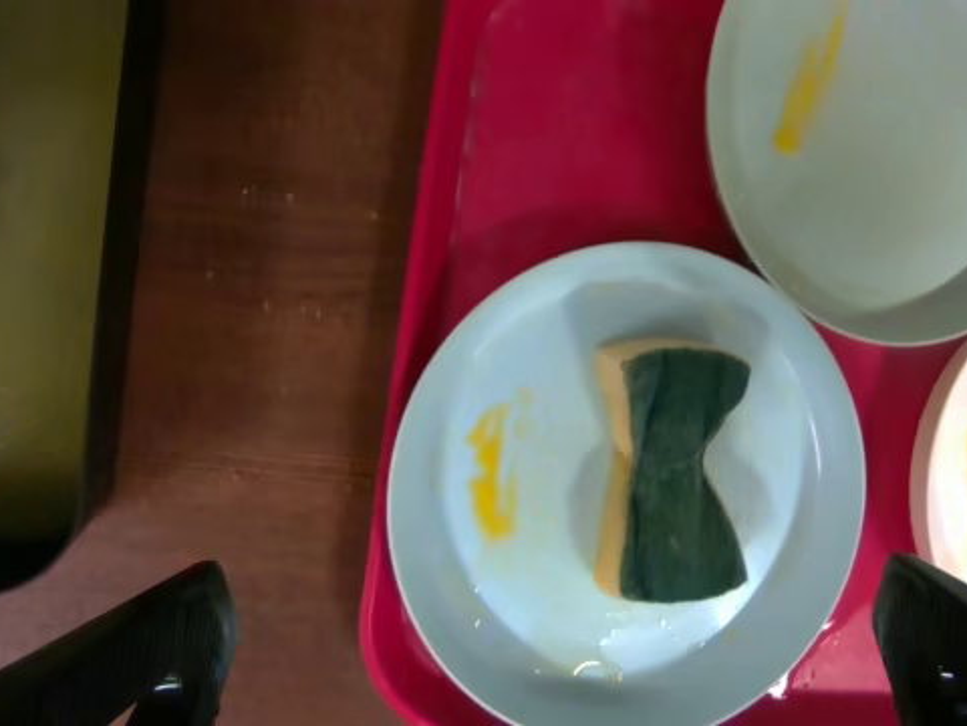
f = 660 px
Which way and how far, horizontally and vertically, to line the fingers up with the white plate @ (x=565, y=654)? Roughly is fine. 0 cm right / 14 cm down
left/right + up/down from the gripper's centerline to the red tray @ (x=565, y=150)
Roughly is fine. 0 cm right / 3 cm up
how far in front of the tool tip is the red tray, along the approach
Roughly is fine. 19 cm
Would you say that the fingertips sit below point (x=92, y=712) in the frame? no
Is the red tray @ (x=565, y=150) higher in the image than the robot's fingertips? yes
